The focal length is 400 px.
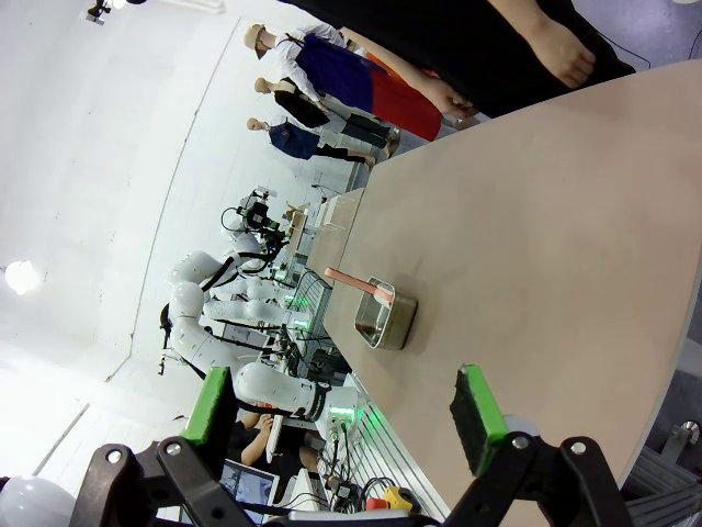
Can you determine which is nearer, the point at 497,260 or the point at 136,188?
the point at 497,260

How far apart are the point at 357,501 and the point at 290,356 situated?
5.178 ft

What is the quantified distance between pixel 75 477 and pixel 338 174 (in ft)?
14.993

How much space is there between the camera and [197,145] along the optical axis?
439.4 cm

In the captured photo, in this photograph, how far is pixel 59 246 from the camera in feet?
13.264

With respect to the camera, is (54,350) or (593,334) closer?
(593,334)

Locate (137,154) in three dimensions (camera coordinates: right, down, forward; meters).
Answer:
(-2.622, -1.399, 4.189)

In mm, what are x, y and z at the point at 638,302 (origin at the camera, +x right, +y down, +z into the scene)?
(273, 31, 309)

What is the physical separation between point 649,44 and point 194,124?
4.587 meters

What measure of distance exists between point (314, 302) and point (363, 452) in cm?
148.6

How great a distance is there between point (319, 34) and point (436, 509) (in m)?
2.713

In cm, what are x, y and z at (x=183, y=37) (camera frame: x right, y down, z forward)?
(-213.3, -290.9, 407.2)

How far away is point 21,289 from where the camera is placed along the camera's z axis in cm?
385.8

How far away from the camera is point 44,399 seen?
305.8 centimetres

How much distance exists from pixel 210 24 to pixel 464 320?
5.160 metres

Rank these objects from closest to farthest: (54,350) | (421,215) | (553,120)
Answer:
(553,120) → (421,215) → (54,350)

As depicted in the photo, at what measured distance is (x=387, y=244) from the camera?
3.305 feet

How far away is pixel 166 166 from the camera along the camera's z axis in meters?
4.313

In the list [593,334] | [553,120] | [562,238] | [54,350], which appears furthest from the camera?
[54,350]

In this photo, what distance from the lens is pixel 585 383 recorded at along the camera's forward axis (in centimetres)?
34.4

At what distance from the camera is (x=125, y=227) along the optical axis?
14.079 feet

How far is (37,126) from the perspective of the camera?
3689 mm

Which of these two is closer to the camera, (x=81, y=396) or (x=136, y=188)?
(x=81, y=396)
